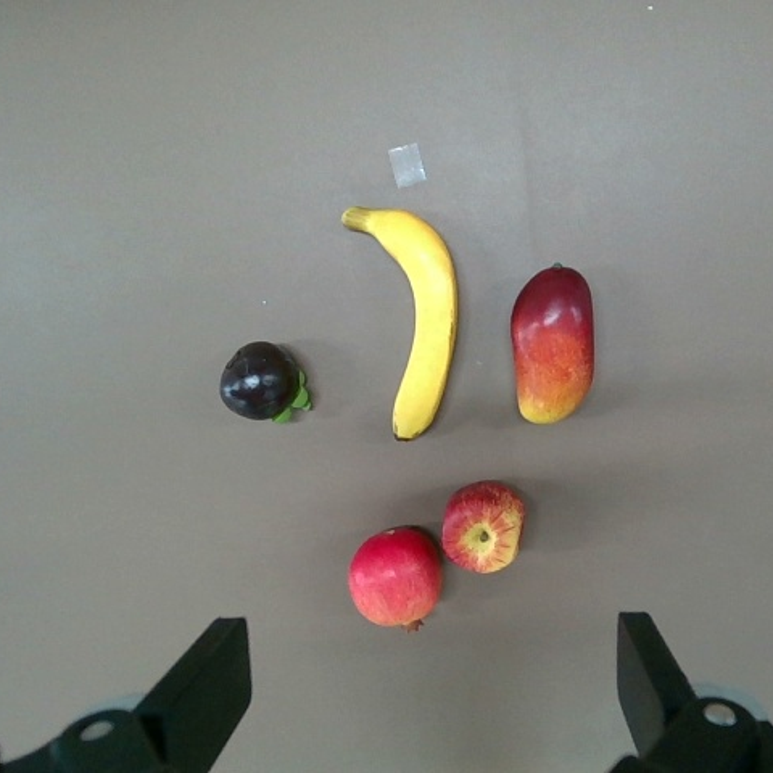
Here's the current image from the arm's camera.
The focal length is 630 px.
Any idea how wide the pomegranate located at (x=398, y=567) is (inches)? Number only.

2.9

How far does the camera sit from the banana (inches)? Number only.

18.7

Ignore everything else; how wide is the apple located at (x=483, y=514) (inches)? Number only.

2.4

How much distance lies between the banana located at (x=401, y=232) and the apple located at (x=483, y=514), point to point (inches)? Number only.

8.8

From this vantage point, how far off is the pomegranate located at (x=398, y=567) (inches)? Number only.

19.3

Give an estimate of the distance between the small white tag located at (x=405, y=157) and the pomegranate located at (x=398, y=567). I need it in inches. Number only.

12.7

